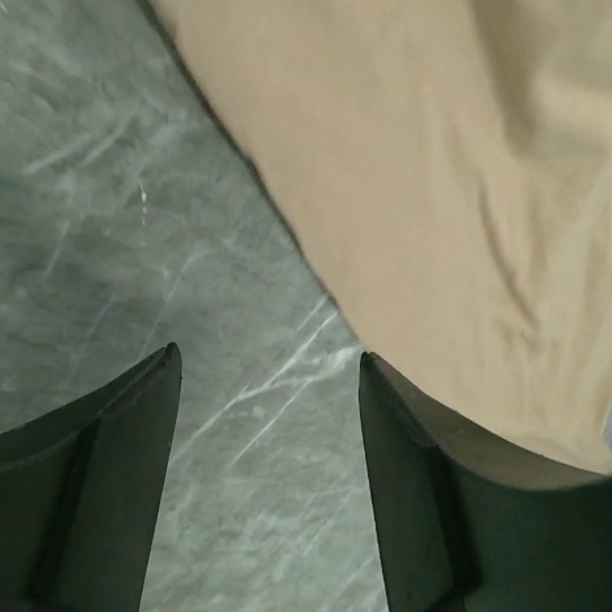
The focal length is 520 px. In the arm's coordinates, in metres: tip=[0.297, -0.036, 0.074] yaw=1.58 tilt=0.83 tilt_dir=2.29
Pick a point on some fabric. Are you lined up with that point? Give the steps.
Fabric: pixel (477, 153)
Where the gripper would land, going straight down: (161, 292)
Offset right in the image ≈ 0.201 m
Offset up in the image ≈ 0.040 m
Image right, in the arm's axes = (cos(yaw), sin(yaw)) = (cos(1.58), sin(1.58)) = (-0.009, 1.000)
Image up, in the arm's axes = (-sin(yaw), cos(yaw)) = (-1.000, -0.009)
Move = offset right × image right + offset up × image up = 0.201 × (-0.009, 1.000) + 0.040 × (-1.000, -0.009) = (-0.042, 0.201) m
Goal = tip + move = (0.297, -0.036) + (-0.042, 0.201) = (0.255, 0.165) m
Distance to move = √((-0.042)² + 0.201²) = 0.205 m
Lined up (within 0.02 m)? 0.205 ≥ 0.02, so no
